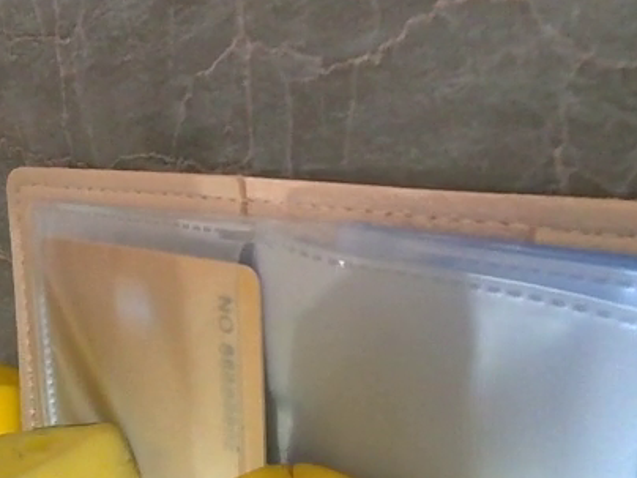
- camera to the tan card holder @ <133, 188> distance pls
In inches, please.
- 4.2 in, roughly.
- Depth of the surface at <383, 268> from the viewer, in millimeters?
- Its depth is about 82 mm.
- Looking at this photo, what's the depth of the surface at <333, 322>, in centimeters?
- 8.7 cm from the camera.
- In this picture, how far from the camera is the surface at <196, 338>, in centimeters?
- Its depth is about 10.0 cm.
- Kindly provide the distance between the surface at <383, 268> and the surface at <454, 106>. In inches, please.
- approx 0.9 in
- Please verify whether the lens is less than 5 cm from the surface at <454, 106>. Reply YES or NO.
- NO
